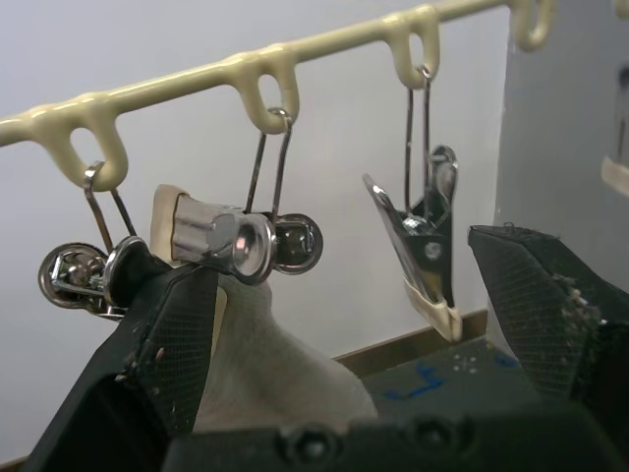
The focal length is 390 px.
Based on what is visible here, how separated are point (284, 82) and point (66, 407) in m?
0.122

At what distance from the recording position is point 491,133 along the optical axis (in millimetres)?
722

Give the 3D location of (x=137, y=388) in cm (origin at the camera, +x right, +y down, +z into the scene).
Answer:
(-2.9, 2.5, 6.2)

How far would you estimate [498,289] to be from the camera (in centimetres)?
9.2

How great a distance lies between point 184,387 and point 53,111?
0.094 metres

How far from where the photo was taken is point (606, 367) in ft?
0.203

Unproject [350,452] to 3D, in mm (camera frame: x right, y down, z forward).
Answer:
(5, 30, 54)

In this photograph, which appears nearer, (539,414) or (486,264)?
(539,414)

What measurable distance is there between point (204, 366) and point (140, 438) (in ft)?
0.080

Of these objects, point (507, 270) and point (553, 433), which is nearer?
point (553, 433)

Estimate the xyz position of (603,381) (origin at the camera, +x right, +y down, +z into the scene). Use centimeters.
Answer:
(4.7, 2.4, 6.3)

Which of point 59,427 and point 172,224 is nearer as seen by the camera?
point 59,427

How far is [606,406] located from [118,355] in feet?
0.265

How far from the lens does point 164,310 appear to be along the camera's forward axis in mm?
73

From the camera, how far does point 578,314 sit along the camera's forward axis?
0.064m

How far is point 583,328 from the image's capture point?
63 millimetres

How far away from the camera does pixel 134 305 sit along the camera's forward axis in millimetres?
77

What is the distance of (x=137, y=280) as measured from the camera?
0.091 metres

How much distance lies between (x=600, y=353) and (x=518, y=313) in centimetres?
2.1

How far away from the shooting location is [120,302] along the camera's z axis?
3.53 inches
